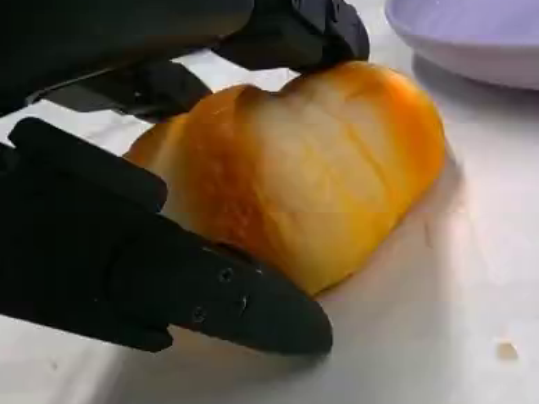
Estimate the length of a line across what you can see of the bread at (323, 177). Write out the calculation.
True size ≈ 5.5 cm
Edges: (221, 91), (388, 232)
Apparent size = sqrt((388 - 221)^2 + (232 - 91)^2) = 219 px
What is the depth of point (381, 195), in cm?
13.7
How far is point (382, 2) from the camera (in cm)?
34.1
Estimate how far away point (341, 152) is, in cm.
13.1
